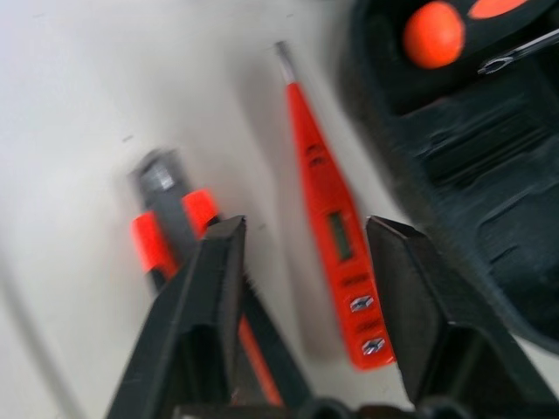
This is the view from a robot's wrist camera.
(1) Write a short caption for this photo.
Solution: A slim red-orange tool with a small display window lies near a robot gripper.
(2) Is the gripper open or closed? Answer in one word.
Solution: Open
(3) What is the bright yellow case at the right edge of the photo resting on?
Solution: The case is black, resting on a pale surface.
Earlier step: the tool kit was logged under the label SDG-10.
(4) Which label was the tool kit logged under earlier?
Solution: The tool kit was logged under the label SDG-10.
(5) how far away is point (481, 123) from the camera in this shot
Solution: 0.129 m.
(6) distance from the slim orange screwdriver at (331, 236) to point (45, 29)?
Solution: 0.128 m.
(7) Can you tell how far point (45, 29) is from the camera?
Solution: 0.125 m.
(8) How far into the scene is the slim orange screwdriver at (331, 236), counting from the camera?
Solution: 0.122 m.
